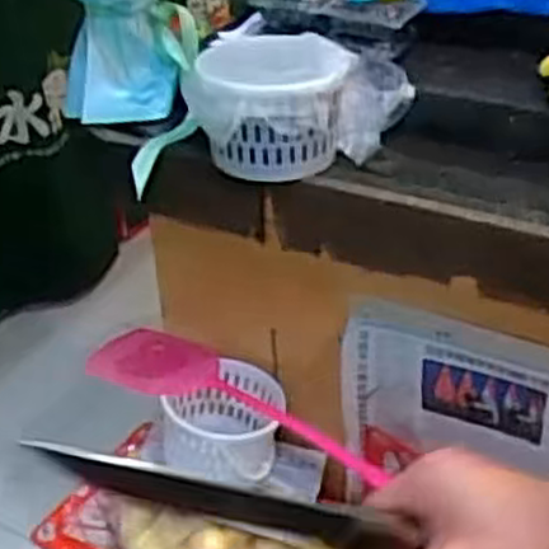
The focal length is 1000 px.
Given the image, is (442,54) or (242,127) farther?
(442,54)

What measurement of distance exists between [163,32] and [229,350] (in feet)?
1.653

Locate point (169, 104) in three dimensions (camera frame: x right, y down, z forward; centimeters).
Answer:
(-14.3, -23.2, 135.2)

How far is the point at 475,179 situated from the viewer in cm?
117.4

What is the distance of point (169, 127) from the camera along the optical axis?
1321 millimetres

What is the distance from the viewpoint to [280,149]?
1138 mm

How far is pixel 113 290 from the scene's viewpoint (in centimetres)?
240.8

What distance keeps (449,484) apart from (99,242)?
6.160ft

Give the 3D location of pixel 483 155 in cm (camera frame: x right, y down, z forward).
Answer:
(24.7, -14.1, 117.3)

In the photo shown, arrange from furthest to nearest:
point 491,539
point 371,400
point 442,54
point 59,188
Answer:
1. point 59,188
2. point 371,400
3. point 442,54
4. point 491,539

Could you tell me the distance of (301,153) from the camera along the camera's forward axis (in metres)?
1.148

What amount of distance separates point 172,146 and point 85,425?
38.79 inches

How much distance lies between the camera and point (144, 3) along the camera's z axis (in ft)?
4.254

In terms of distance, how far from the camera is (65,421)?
2.100m

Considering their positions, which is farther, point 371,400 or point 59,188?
point 59,188

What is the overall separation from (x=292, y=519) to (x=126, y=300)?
1.927 metres

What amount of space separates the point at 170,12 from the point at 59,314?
3.784ft

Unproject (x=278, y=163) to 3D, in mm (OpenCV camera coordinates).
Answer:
(5, -129, 1154)

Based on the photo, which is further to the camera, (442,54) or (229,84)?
(442,54)

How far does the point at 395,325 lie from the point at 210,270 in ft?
1.011

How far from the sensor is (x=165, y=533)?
143.6cm

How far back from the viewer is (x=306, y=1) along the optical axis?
49.94 inches

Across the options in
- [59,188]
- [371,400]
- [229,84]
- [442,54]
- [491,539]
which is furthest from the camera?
[59,188]
